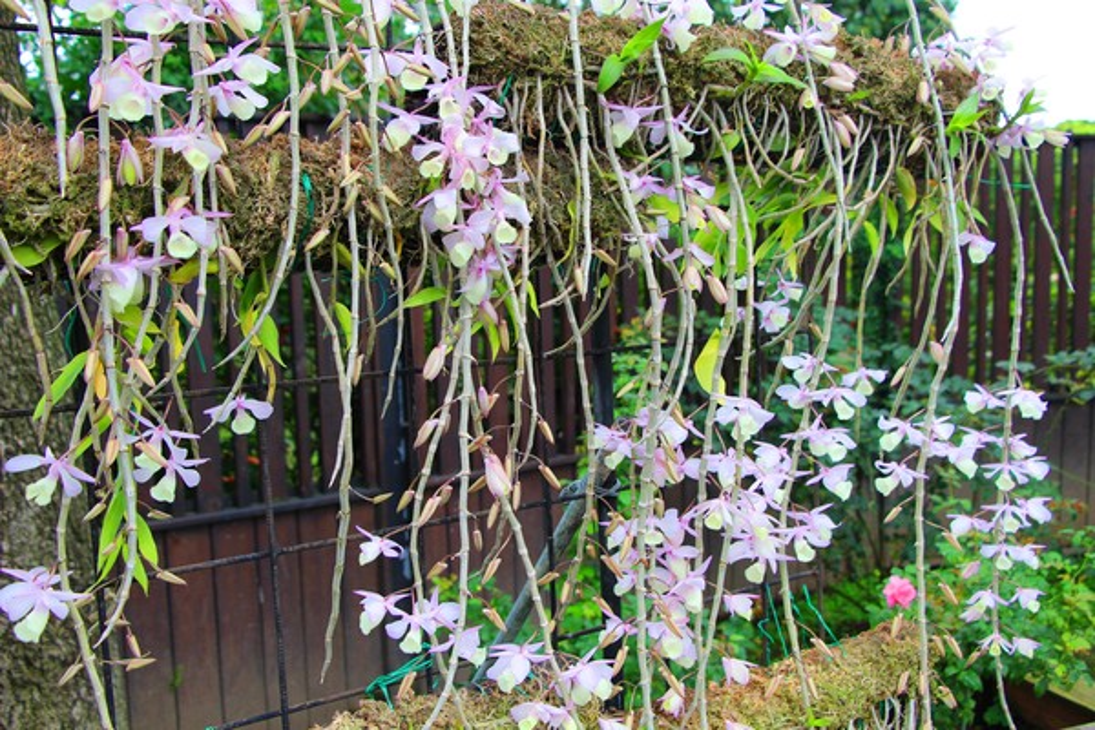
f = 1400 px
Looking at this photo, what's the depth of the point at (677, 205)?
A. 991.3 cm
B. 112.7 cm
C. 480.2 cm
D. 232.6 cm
B. 112.7 cm
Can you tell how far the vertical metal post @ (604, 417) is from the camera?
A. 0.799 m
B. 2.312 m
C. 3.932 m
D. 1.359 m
D. 1.359 m
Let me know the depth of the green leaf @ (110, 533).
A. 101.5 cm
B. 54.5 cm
A. 101.5 cm
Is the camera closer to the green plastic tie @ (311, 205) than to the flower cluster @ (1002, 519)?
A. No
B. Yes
B. Yes
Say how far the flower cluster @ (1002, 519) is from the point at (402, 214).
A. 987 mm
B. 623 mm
B. 623 mm
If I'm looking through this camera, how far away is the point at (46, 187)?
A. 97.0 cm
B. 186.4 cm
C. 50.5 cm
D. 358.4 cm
A. 97.0 cm
